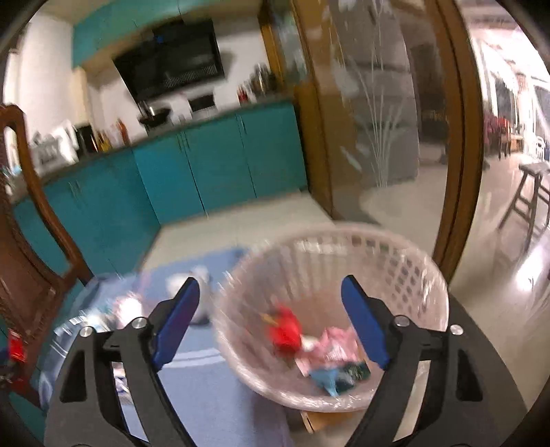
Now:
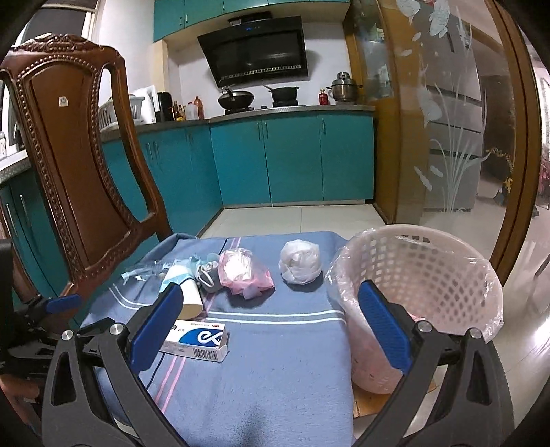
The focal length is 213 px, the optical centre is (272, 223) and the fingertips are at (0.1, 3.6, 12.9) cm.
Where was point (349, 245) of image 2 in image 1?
[235, 271]
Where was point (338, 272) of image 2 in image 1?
[218, 310]
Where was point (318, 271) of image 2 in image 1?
[208, 305]
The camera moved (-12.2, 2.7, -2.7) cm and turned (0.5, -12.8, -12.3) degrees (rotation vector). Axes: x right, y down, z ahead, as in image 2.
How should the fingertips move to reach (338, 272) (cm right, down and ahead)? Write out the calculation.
Match in image 1: (218, 310)
Lens distortion: too large to triangulate
Estimated depth: about 26.9 cm
Right of the camera: about 8.8 cm
Down from the camera: about 6.6 cm
Offset = (right, down, depth) - fingertips = (8.8, 6.6, 26.9) - (0.1, 3.6, 12.9) = (8.7, 3.0, 14.0) cm
Between the fingers? no
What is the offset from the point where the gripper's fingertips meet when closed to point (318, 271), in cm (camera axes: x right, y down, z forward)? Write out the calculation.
Match in image 1: (208, 305)
Lens distortion: too large to triangulate
Estimated depth: about 30.8 cm
Right of the camera: about 6.9 cm
Down from the camera: about 7.3 cm
Offset = (right, down, depth) - fingertips = (6.9, 7.3, 30.8) - (0.1, 3.6, 12.9) = (6.8, 3.7, 17.9) cm
Between the fingers? no
